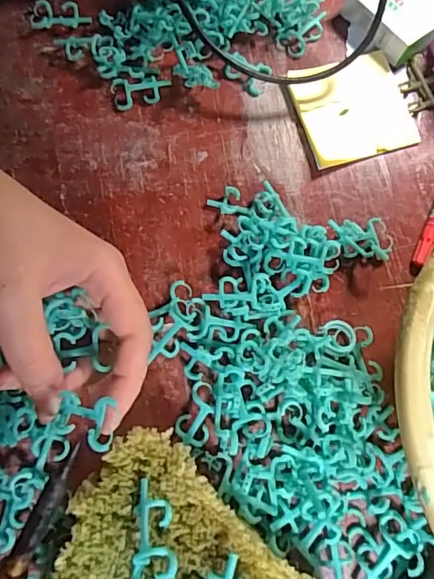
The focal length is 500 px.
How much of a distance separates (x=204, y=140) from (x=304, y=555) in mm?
242

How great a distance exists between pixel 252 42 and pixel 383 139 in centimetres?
11.8

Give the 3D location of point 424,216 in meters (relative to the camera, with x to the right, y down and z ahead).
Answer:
(0.137, -0.051, 0.331)

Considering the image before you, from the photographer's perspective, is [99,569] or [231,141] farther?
[231,141]

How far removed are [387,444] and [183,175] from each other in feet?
0.656

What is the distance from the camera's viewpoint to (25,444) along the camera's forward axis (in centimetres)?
29.7

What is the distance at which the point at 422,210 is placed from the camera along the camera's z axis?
0.332 metres

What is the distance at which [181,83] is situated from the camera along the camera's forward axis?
1.088ft

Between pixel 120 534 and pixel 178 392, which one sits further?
pixel 178 392

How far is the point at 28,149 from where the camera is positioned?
0.322 m

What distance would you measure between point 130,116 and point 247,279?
138 mm

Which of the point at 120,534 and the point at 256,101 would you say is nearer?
the point at 120,534

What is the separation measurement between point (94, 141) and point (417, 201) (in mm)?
221

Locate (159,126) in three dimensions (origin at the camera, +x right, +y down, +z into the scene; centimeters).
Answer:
(-4.0, -11.3, 33.0)

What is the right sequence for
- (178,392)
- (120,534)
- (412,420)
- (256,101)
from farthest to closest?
(256,101) > (178,392) > (120,534) > (412,420)

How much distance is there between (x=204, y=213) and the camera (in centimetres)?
32.3

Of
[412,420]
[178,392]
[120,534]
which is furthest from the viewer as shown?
[178,392]

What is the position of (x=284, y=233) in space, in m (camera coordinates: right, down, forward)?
(0.041, -0.037, 0.305)

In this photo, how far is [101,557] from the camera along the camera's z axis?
0.259 meters

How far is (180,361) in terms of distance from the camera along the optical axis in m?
0.307

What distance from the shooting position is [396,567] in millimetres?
294

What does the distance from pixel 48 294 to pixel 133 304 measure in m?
0.042

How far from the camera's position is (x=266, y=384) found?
293 mm
